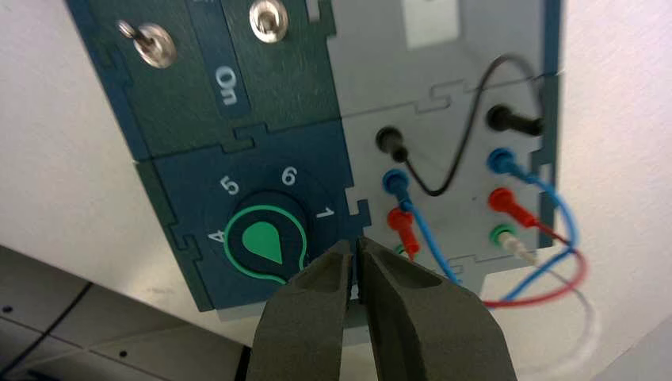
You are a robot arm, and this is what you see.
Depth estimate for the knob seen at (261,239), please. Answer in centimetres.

About 16.8cm

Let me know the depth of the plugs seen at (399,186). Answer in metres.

About 0.176m

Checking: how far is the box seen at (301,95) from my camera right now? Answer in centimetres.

About 16.5cm

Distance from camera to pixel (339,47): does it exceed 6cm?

Yes

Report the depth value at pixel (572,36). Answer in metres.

About 0.238m

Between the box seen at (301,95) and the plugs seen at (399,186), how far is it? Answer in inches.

About 2.7in

